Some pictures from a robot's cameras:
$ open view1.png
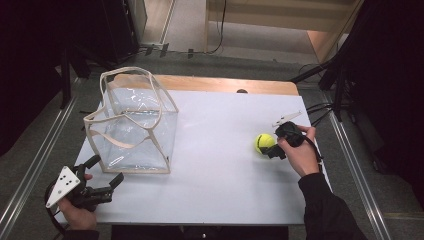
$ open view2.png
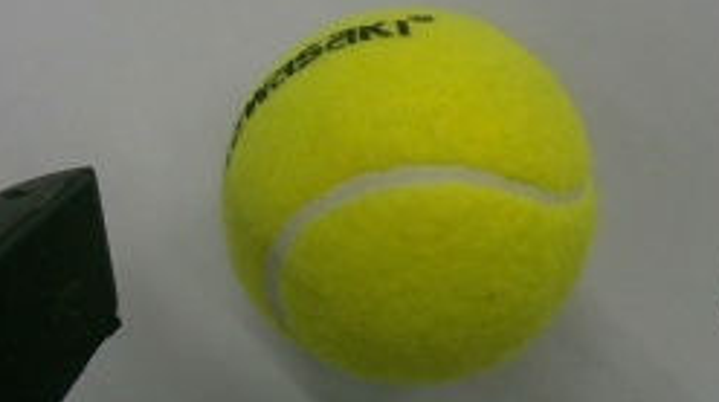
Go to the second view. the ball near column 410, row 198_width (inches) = 2
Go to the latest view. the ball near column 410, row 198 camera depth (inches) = 3
